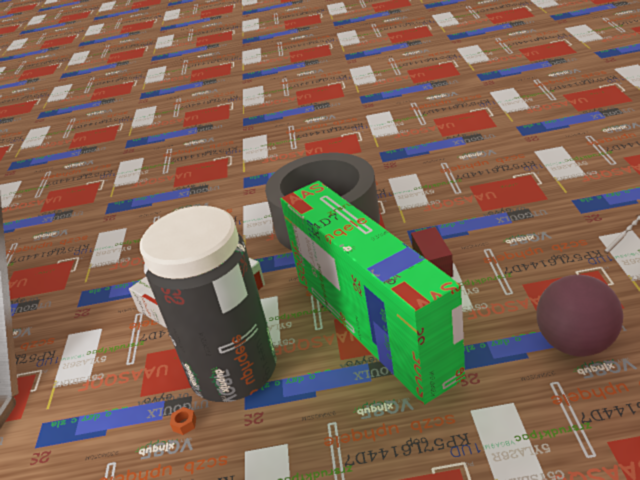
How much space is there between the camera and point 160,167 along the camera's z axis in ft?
2.649

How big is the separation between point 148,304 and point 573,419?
0.342m

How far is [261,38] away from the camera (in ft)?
3.680

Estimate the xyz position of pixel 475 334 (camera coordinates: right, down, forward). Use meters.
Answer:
(0.118, 0.072, 0.508)

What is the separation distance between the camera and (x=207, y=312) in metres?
0.435

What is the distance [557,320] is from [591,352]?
0.032 metres

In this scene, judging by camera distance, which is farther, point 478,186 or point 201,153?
point 201,153

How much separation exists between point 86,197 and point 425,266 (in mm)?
482

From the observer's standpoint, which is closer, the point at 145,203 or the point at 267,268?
the point at 267,268

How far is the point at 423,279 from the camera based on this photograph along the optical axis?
0.432 m

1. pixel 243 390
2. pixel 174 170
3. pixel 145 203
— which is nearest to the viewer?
pixel 243 390

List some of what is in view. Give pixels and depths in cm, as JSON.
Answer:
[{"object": "jar", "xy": [209, 302], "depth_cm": 43.1}, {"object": "ball", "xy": [579, 315], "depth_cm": 44.2}]

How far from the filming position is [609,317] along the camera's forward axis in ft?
1.450

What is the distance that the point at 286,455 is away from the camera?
1.469 ft

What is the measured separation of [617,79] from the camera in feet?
2.635

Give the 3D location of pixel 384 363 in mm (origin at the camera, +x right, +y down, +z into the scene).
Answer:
(48, 91, 494)

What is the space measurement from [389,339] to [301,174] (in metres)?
0.249

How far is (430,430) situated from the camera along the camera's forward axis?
446 mm
